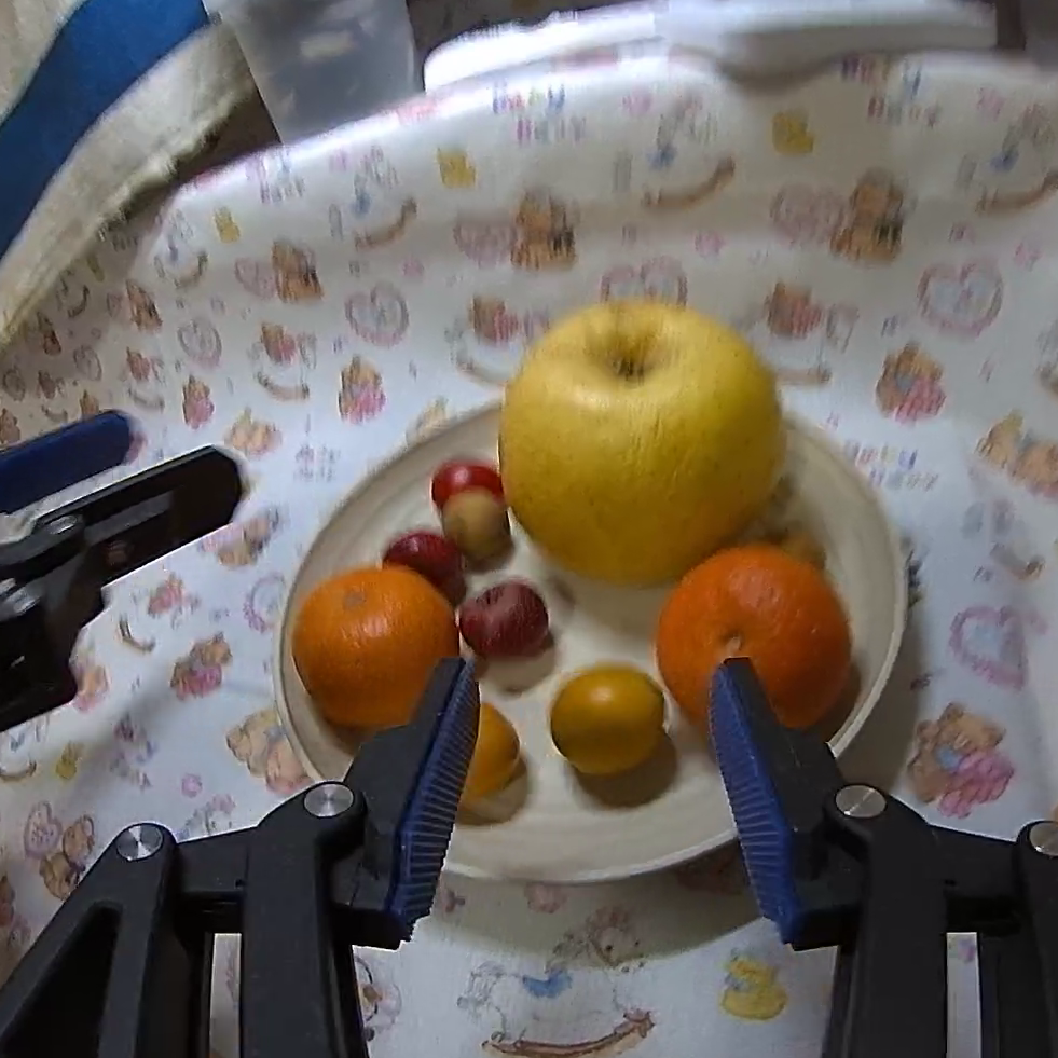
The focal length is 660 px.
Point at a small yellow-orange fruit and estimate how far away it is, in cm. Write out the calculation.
Position in the image: (606, 717)
Edges: (549, 724), (665, 718)
Size in the image = √((665 - 549)² + (724 - 718)²) = 116 px
True size ≈ 2.8 cm
Depth = focal length × true size / size in the image = 660 × 2.8 / 116 = 15.9 cm
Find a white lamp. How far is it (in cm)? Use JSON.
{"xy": [820, 13], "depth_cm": 17.1}
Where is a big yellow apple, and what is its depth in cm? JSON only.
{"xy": [640, 440], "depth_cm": 16.8}
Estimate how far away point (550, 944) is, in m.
0.138
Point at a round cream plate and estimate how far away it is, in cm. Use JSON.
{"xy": [877, 639], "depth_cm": 16.4}
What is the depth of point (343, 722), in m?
0.176
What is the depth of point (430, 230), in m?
0.265
